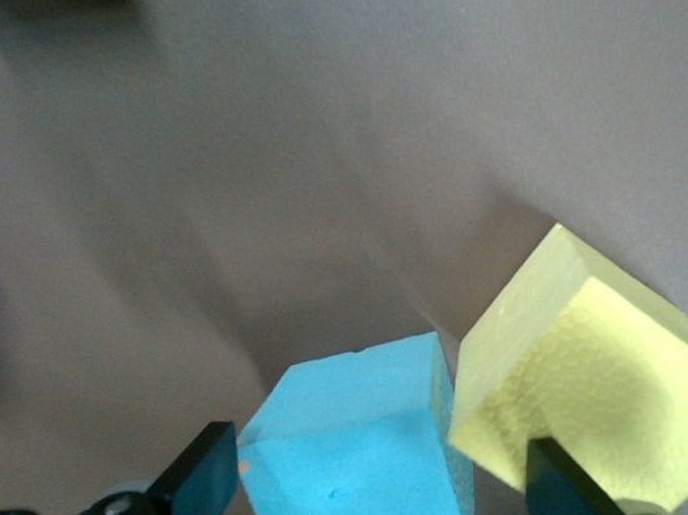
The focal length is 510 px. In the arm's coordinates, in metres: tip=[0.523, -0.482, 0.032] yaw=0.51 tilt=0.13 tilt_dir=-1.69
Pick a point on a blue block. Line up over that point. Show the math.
Blue block: pixel (355, 467)
Spot straight below the gripper: (386, 453)
Error right in the picture ≈ -0.007 m
Error up in the picture ≈ 0.006 m, ignoring height (the point only appears below the landing spot because of the viewpoint)
Picture right, in the arm's axes = (cos(yaw), sin(yaw)) = (cos(0.51), sin(0.51)) = (0.873, 0.488)
Picture up, in the arm's axes = (-sin(yaw), cos(yaw)) = (-0.488, 0.873)
Move = error right × picture right + error up × picture up = -0.007 × (0.873, 0.488) + 0.006 × (-0.488, 0.873) = (-0.009, 0.002) m
Target = tip + move = (0.523, -0.482) + (-0.009, 0.002) = (0.514, -0.480) m
Distance to move = √((-0.009)² + 0.002²) = 0.009 m
Lined up before moving (within 0.02 m)? 0.009 < 0.02, so yes
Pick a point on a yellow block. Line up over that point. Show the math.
Yellow block: pixel (611, 393)
Spot straight below the gripper: (386, 453)
Error right in the picture ≈ 0.062 m
Error up in the picture ≈ 0.033 m
Picture right, in the arm's axes = (cos(yaw), sin(yaw)) = (cos(0.51), sin(0.51)) = (0.873, 0.488)
Picture up, in the arm's axes = (-sin(yaw), cos(yaw)) = (-0.488, 0.873)
Move = error right × picture right + error up × picture up = 0.062 × (0.873, 0.488) + 0.033 × (-0.488, 0.873) = (0.038, 0.059) m
Target = tip + move = (0.523, -0.482) + (0.038, 0.059) = (0.561, -0.423) m
Distance to move = √(0.038² + 0.059²) = 0.070 m
Lined up before moving (within 0.02 m)? 0.070 ≥ 0.02, so no
